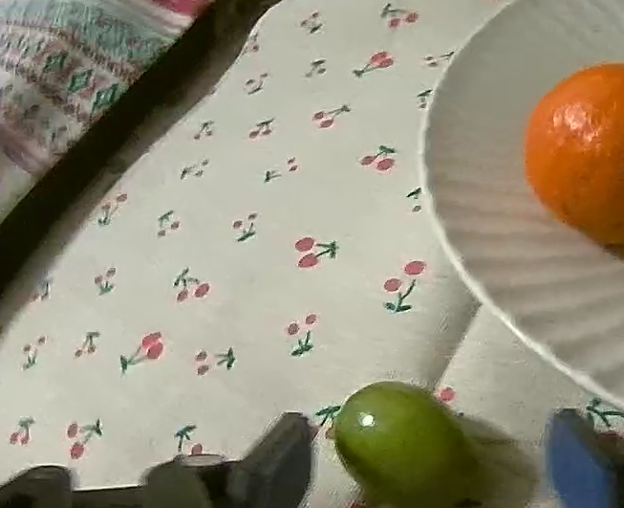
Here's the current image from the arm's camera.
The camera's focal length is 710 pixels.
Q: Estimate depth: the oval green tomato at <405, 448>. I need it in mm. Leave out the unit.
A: 149
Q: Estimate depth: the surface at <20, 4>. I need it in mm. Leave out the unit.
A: 375
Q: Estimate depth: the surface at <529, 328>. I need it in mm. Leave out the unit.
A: 130
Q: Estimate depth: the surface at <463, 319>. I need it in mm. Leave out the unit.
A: 191
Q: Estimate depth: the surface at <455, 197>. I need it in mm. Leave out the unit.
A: 162
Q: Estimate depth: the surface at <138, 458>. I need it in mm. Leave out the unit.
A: 204
